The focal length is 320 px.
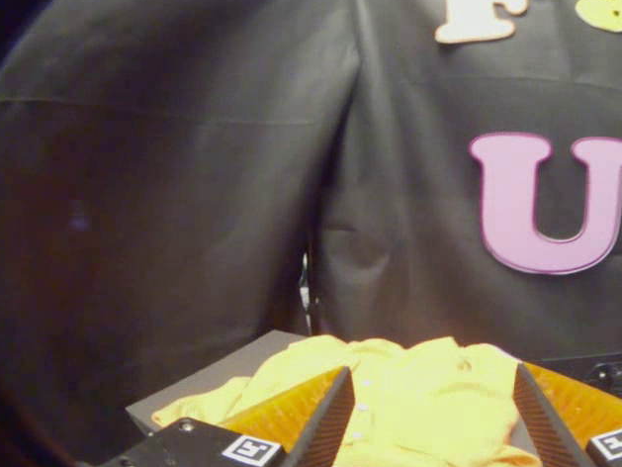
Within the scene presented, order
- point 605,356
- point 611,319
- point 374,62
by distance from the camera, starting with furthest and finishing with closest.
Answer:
point 374,62 > point 611,319 > point 605,356

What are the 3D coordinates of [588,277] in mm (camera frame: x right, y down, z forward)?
(482, 95, 415)

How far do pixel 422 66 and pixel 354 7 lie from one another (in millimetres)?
264

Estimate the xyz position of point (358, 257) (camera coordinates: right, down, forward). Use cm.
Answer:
(9.1, 5.4, 62.2)

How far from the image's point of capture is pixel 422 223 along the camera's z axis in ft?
1.929

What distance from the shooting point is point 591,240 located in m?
0.406

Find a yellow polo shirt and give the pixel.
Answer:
(417,426)

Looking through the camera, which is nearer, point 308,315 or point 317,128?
point 317,128

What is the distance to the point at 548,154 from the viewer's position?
43.9cm

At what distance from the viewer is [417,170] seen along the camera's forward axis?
22.79 inches

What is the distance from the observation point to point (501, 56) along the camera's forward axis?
0.462 meters

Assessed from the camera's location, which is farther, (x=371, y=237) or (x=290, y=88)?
(x=371, y=237)

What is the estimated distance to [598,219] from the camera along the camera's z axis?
1.294 feet

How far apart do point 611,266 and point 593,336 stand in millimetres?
171

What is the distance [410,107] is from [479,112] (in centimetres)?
13.5

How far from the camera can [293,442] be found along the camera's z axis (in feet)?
0.257

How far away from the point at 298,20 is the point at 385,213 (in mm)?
486

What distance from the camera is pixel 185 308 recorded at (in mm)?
441
